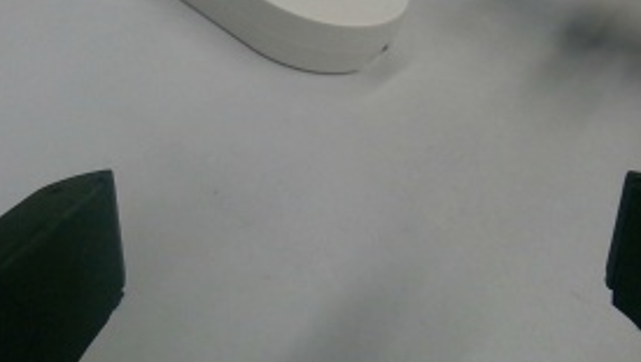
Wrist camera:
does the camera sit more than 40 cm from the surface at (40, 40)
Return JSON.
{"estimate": false}
